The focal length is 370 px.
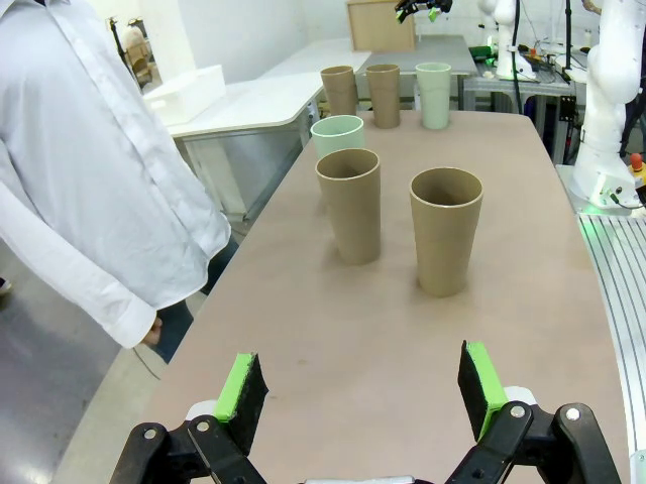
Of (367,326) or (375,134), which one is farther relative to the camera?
(375,134)

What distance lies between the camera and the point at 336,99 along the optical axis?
2.985ft

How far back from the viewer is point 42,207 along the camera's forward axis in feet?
1.576

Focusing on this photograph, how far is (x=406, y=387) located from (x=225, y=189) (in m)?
2.130

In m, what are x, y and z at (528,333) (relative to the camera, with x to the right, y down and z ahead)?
(0.265, 0.109, 0.413)

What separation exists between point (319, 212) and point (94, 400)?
5.119 feet

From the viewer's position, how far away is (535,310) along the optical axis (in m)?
0.436

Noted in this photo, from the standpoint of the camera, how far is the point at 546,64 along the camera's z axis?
67.59 inches

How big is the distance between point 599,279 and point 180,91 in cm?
147.9

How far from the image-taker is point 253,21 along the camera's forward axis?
7.205 ft

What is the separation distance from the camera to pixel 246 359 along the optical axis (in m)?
0.129

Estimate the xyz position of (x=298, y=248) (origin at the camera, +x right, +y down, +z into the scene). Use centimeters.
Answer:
(-4.1, -0.1, 62.0)

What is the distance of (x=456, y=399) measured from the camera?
1.217 ft

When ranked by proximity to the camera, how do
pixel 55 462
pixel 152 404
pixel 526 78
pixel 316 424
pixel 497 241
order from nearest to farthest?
pixel 316 424 → pixel 152 404 → pixel 497 241 → pixel 55 462 → pixel 526 78

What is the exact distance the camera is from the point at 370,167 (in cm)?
50.7

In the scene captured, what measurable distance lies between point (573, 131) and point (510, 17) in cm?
81.3

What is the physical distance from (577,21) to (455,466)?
319.6 cm

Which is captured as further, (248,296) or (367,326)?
(248,296)

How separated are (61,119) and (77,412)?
1.579 metres

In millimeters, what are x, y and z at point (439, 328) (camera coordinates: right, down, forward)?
(151, 102, 449)

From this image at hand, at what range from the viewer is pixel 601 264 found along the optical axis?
0.628 metres

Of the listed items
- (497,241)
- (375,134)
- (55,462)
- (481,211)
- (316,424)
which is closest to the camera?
(316,424)
